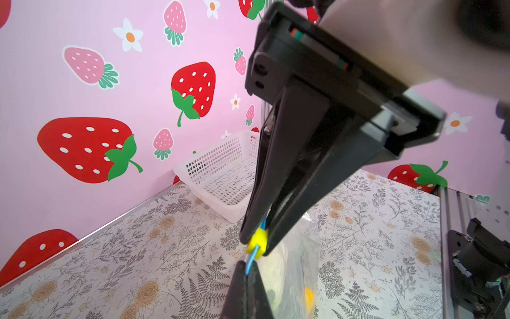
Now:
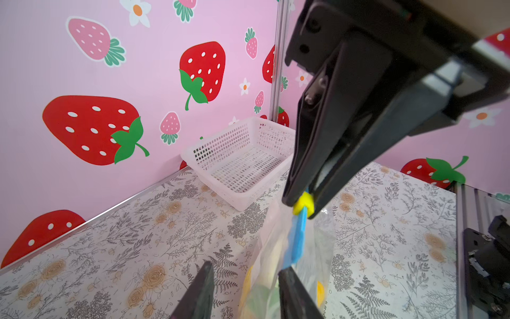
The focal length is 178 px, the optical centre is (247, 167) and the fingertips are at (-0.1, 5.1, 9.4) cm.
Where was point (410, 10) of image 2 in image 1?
[346, 61]
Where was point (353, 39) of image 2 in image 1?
[293, 87]
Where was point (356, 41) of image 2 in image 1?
[296, 88]
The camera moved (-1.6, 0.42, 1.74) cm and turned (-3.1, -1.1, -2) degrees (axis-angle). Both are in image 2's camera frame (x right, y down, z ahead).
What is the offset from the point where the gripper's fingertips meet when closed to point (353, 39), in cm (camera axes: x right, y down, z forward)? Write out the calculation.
In image 1: (293, 87)
Lens distortion: small
Corrected for the turn = (293, 87) rotated by (3.1, 1.1, 2) degrees = (301, 76)
Parallax in x = 301 - 353 = -52 px
Pixels from centre = 301 - 247 = 54 px
Depth = (focal length * move right - pixels from centre * move ahead) / parallax = (178 * (-1.6) - 54 * 1.74) / (-52) = (-284.8 - 93.96) / (-52) = -378.76 / (-52) = 7.3 cm
Right of the camera: about 4.3 cm
Down from the camera: about -4.9 cm
Offset = (right, down, depth) - fingertips = (4.3, -4.9, 7.3) - (-0.1, 5.1, 9.4) = (4.4, -10.0, -2.1) cm
Would closing now pinch that exact spot? no
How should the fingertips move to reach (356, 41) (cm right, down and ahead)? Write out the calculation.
In image 1: (296, 88)
Lens distortion: small
Corrected for the turn = (296, 88) rotated by (3.1, 1.1, 2) degrees = (304, 78)
Parallax in x = 304 - 356 = -52 px
Pixels from centre = 304 - 247 = 57 px
Depth = (focal length * move right - pixels from centre * move ahead) / parallax = (178 * (-1.6) - 57 * 1.74) / (-52) = (-284.8 - 99.18) / (-52) = -383.98 / (-52) = 7.4 cm
Right of the camera: about 4.5 cm
Down from the camera: about -4.9 cm
Offset = (right, down, depth) - fingertips = (4.5, -4.9, 7.4) - (-0.1, 5.1, 9.4) = (4.6, -10.0, -2.0) cm
Would closing now pinch that exact spot? no
